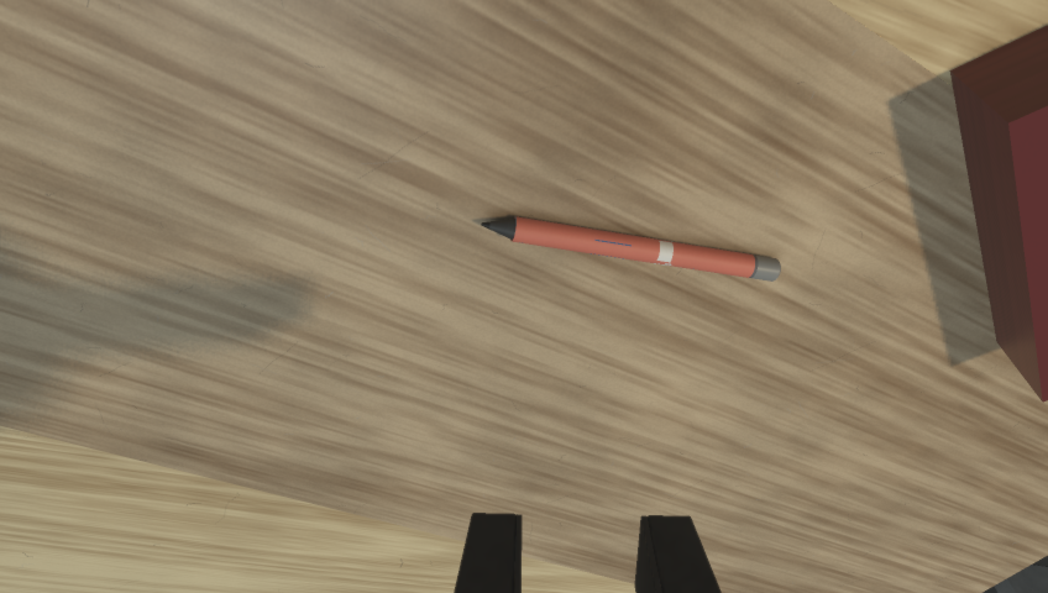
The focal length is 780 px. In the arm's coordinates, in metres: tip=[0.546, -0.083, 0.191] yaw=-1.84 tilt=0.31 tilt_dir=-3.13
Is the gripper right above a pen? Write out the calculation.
Pen: pixel (635, 248)
Going straight down, the gripper lands at: (524, 175)
Error right in the image ~ 0.034 m
Error up in the image ~ -0.024 m
Image right, in the arm's axes = (cos(yaw), sin(yaw)) = (cos(-1.84), sin(-1.84)) = (-0.266, -0.964)
Image up, in the arm's axes = (-sin(yaw), cos(yaw)) = (0.964, -0.266)
Move = error right * image right + error up * image up = 0.034 * (-0.266, -0.964) + (-0.024) * (0.964, -0.266) = (-0.032, -0.026) m
Goal = tip + move = (0.546, -0.083) + (-0.032, -0.026) = (0.514, -0.109) m
Length of the move = sqrt((-0.032)**2 + (-0.026)**2) = 0.041 m
Lined up (within 0.02 m)? 0.041 >= 0.02, so no
